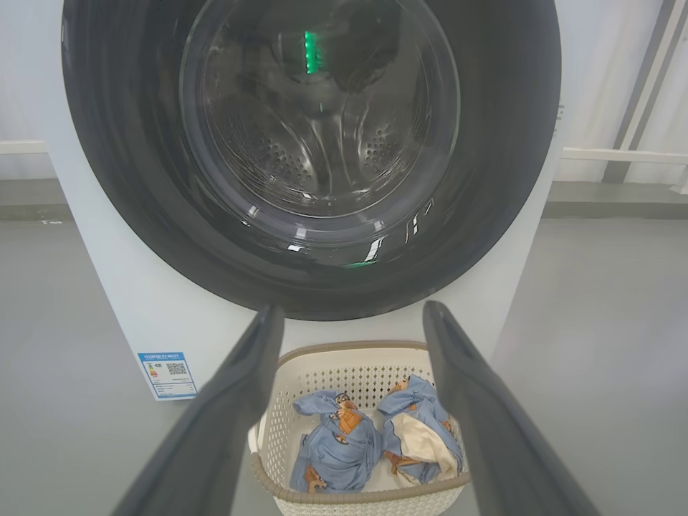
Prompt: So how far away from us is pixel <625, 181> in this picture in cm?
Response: 155.9 cm.

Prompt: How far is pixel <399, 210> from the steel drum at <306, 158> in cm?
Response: 13.8 cm.

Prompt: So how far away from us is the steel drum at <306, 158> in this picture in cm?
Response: 45.7 cm.

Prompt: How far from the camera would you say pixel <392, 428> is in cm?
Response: 51.3 cm.

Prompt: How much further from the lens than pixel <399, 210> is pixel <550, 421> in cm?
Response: 10.9 cm.

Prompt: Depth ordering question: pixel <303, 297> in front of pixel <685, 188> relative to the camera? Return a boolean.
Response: True

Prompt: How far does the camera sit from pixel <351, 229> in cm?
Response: 48.2 cm.

